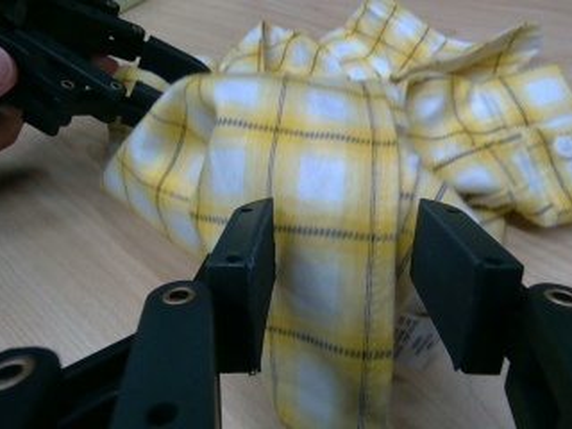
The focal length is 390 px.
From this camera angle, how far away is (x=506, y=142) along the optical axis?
0.16 metres

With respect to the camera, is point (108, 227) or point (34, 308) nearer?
point (34, 308)

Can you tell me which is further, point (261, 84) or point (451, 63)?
point (451, 63)

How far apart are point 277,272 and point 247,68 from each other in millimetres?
193

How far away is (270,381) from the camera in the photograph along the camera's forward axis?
0.378 feet

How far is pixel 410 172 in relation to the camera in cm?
11.6

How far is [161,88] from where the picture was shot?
232 millimetres

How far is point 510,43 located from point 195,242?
0.661 ft

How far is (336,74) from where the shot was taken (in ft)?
0.84

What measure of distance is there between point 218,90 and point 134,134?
0.06 meters

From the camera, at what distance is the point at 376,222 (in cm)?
10.5

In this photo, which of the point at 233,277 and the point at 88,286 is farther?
the point at 88,286

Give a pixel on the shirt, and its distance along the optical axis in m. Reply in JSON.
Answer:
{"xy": [331, 142], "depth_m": 0.130}

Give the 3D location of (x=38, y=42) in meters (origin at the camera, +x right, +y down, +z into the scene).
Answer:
(-0.111, -0.078, 0.180)

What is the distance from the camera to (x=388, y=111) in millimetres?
123

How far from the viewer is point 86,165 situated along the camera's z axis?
0.834 ft

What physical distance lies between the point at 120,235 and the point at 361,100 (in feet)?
0.48

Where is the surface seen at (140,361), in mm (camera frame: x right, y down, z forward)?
(-20, 20, 54)
